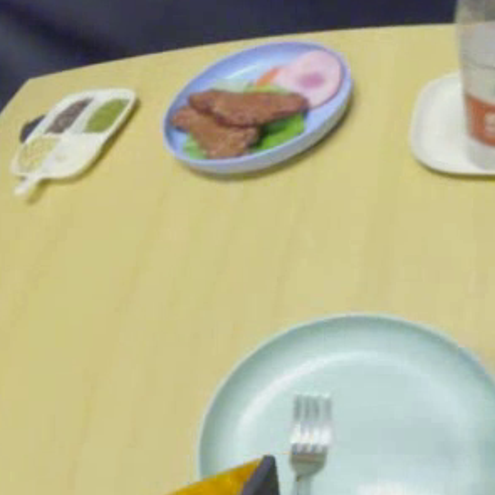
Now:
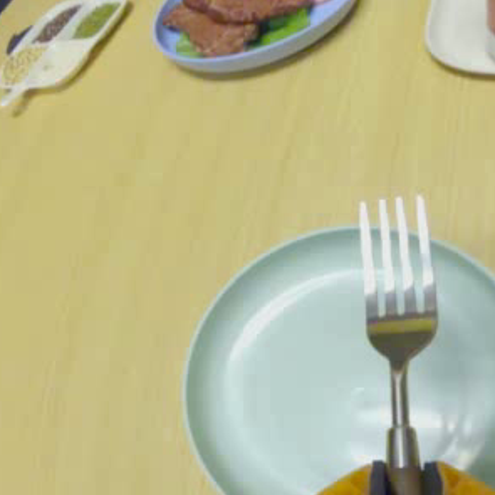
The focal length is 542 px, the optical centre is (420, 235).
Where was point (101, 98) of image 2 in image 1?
[113, 191]
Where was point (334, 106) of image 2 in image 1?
[329, 206]
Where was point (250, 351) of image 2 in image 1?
[257, 426]
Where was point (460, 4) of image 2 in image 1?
[440, 108]
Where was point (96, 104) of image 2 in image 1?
[108, 197]
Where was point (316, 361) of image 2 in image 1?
[317, 434]
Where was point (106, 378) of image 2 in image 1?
[122, 448]
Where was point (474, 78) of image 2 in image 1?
[454, 178]
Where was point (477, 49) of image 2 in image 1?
[456, 151]
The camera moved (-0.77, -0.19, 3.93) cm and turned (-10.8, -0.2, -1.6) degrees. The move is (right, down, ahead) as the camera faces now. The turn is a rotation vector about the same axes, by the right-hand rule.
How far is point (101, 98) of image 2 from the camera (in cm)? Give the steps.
Match in image 1: (113, 191)
Lens distortion: too large to triangulate
Depth ~ 43.1 cm
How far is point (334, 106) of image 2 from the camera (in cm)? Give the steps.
Match in image 1: (329, 206)
Lens distortion: too large to triangulate
Depth ~ 39.1 cm
